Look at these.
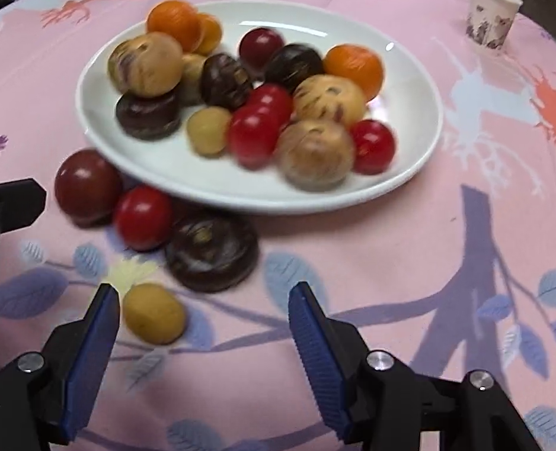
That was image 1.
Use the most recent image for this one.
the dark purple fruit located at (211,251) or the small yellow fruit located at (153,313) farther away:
dark purple fruit
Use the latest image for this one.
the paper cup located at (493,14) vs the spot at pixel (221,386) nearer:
spot at pixel (221,386)
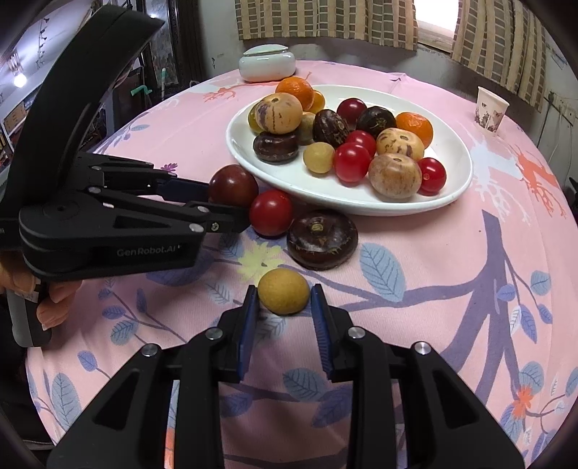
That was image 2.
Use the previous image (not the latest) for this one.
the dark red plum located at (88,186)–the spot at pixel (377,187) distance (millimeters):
141
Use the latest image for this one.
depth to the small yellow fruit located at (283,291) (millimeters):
112
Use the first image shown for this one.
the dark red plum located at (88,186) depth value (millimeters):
161
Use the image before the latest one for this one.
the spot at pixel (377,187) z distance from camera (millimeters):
171
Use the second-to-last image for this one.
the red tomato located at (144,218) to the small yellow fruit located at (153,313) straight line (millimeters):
47
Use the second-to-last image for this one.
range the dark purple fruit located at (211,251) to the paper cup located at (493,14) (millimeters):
426
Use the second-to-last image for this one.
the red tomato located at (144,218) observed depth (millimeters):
161
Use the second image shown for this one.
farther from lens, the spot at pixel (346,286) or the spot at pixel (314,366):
spot at pixel (346,286)
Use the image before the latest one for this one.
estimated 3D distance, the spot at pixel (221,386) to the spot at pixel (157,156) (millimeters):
138
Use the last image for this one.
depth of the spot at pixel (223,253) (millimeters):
151
